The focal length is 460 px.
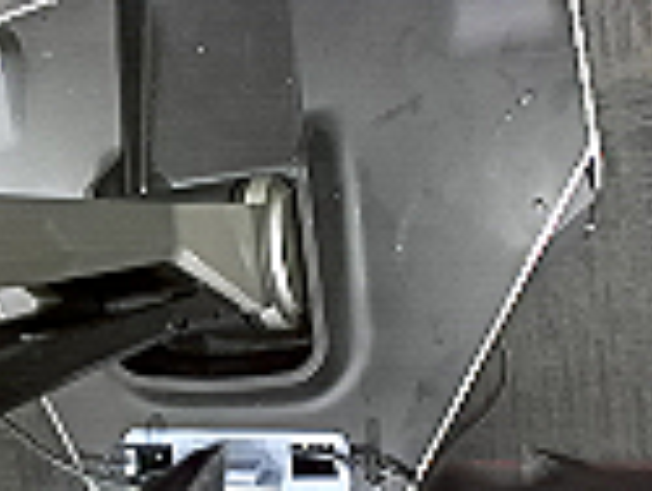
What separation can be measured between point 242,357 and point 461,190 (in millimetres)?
253

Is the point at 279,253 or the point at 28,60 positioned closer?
the point at 279,253

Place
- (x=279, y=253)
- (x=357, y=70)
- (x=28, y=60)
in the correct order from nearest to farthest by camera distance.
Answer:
(x=279, y=253)
(x=357, y=70)
(x=28, y=60)

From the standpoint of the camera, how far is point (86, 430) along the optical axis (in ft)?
1.53

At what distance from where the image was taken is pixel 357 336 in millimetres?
407

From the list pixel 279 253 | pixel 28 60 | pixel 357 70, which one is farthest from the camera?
pixel 28 60

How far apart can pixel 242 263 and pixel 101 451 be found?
0.992 feet

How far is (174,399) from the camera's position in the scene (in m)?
0.44

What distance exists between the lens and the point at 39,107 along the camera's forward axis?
498 millimetres

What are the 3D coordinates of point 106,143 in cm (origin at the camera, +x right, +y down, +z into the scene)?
(-23.3, -10.8, 47.5)

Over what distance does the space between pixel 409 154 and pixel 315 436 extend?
26.5cm

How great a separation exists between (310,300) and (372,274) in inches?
2.36

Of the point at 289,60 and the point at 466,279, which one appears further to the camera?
the point at 289,60

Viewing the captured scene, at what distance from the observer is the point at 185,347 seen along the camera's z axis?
46.5 cm

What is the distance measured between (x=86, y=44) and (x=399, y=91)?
1.142 feet

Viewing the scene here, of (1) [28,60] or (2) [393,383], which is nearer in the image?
(2) [393,383]

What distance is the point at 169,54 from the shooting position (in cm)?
50.7

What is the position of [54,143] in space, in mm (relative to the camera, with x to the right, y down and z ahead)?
(-300, -113, 490)

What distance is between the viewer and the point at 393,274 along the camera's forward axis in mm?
401

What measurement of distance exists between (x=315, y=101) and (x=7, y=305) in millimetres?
409

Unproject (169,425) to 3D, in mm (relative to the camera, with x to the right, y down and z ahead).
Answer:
(-156, 180, 445)

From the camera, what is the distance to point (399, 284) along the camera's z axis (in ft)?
1.31

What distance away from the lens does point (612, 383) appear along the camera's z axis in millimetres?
760
